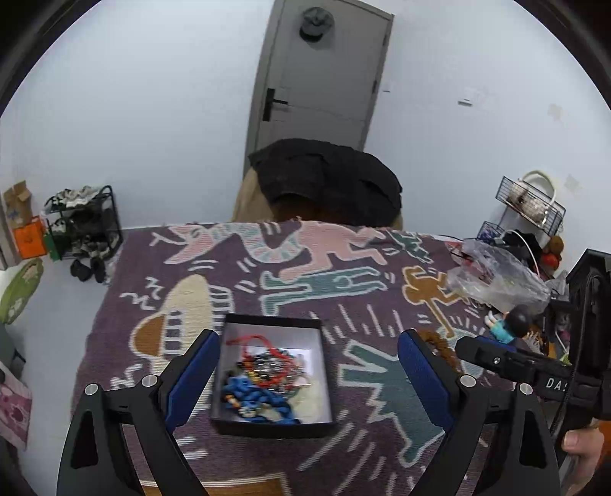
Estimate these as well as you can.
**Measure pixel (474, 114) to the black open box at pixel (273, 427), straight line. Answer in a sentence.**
The vector from pixel (474, 114) to the black open box at pixel (273, 427) has a length of 51.6 inches.

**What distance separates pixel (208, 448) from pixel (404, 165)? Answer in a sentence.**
The direct distance between pixel (208, 448) and pixel (404, 165) works out to 60.5 inches.

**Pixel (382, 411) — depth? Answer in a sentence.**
From where the picture was taken, pixel (382, 411) is about 8.8 inches away.

